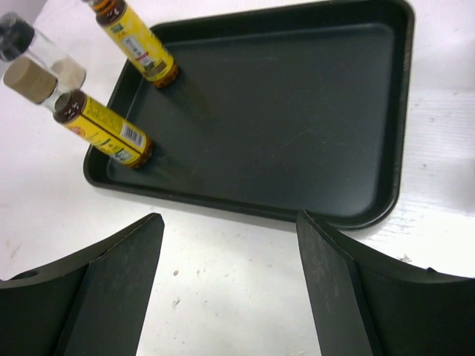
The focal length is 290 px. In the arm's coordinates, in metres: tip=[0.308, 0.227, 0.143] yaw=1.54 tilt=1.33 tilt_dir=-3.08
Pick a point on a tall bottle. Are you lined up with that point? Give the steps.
Tall bottle: pixel (116, 16)
Spot straight below the gripper: (285, 258)
Gap right in the picture ≈ -0.128 m
Gap up in the picture ≈ 0.233 m
Picture right, in the arm's axes = (cos(yaw), sin(yaw)) = (cos(1.54), sin(1.54)) = (0.031, 1.000)
Picture up, in the arm's axes = (-sin(yaw), cos(yaw)) = (-1.000, 0.031)
Move = gap right * picture right + gap up * picture up = -0.128 * (0.031, 1.000) + 0.233 * (-1.000, 0.031) = (-0.237, -0.121) m
New position = tip + move = (0.308, 0.227) + (-0.237, -0.121) = (0.071, 0.106) m
Distance to move = sqrt((-0.237)^2 + (-0.121)^2) = 0.266 m
Lined up (within 0.02 m)? 0.266 >= 0.02, so no
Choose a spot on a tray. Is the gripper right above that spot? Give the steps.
Tray: pixel (279, 120)
Spot straight below the gripper: (285, 258)
Gap right in the picture ≈ 0.007 m (measured in the arm's xy plane; from this camera angle, the point appears left of the landing spot)
Gap up in the picture ≈ 0.139 m
Picture right, in the arm's axes = (cos(yaw), sin(yaw)) = (cos(1.54), sin(1.54)) = (0.031, 1.000)
Picture up, in the arm's axes = (-sin(yaw), cos(yaw)) = (-1.000, 0.031)
Move = gap right * picture right + gap up * picture up = 0.007 * (0.031, 1.000) + 0.139 * (-1.000, 0.031) = (-0.139, 0.011) m
New position = tip + move = (0.308, 0.227) + (-0.139, 0.011) = (0.169, 0.238) m
Distance to move = sqrt((-0.139)^2 + 0.011^2) = 0.139 m
Lined up (within 0.02 m)? 0.139 >= 0.02, so no
